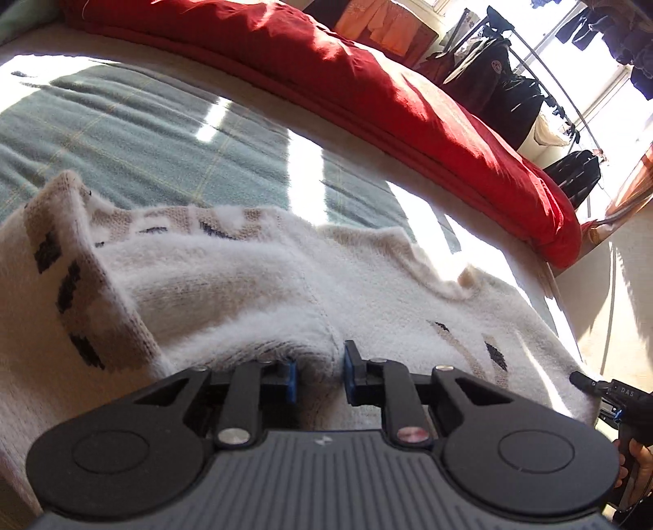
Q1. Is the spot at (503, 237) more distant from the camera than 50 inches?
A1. Nope.

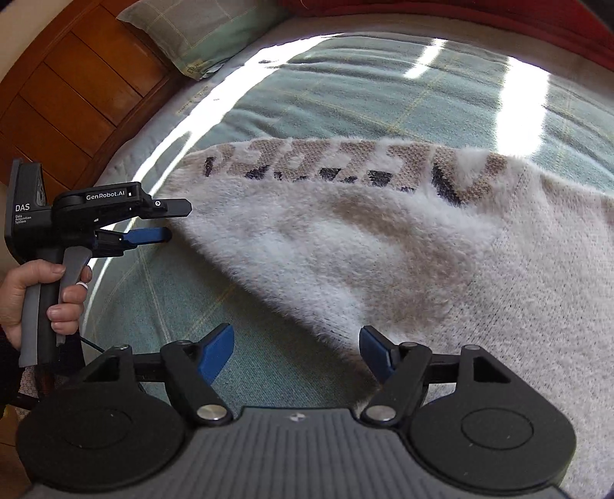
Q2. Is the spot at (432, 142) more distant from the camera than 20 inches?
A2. Nope.

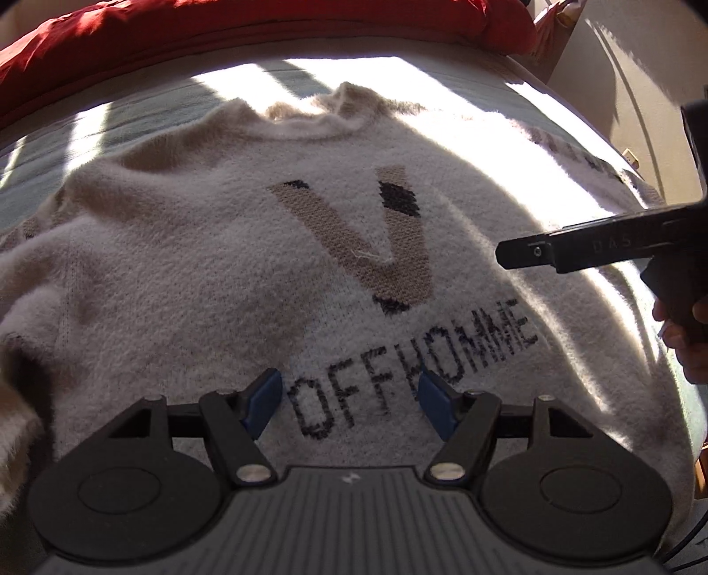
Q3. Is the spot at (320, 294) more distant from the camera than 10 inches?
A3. Nope.

